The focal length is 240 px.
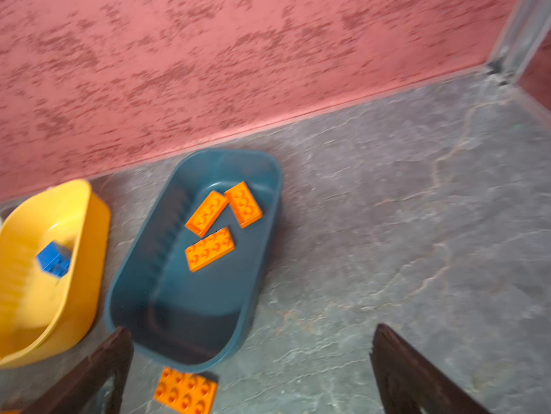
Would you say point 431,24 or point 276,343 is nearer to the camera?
point 276,343

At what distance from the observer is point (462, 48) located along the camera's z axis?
16.77 inches

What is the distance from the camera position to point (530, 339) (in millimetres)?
240

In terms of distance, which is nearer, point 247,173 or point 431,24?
point 247,173

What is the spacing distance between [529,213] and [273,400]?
0.33 m

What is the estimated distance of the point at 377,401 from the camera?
0.23 meters

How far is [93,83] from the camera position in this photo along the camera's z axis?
35.2 centimetres

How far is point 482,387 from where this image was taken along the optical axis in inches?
8.99

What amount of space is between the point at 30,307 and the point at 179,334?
10.34 inches

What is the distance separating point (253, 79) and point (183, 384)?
1.321ft

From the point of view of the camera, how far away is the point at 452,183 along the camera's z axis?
0.33 m

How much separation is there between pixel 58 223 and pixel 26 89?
213mm

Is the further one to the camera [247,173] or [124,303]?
[247,173]

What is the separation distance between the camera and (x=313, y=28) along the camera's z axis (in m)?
0.35

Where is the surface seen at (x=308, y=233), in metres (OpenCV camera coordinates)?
(0.040, 0.032, 0.324)

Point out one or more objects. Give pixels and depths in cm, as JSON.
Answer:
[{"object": "yellow tub", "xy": [17, 311], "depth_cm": 32.7}, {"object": "lone blue brick", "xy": [54, 259], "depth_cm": 33.0}, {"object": "teal tub", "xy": [205, 303], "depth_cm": 29.5}]

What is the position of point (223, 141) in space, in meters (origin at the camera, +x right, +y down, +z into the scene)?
(-0.100, -0.115, 0.448)

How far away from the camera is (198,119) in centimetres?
43.7
